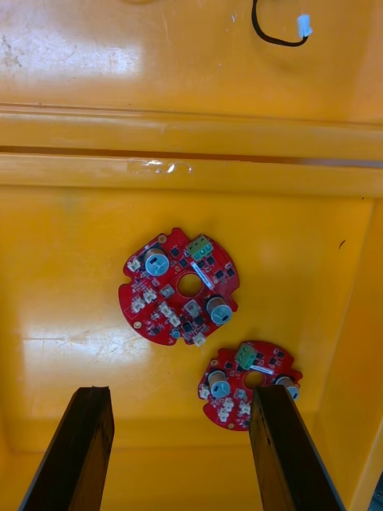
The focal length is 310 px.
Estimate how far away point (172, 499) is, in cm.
28.0
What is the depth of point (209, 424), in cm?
30.2
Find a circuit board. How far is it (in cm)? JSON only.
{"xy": [159, 309], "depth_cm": 23.6}
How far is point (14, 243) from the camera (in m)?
0.23
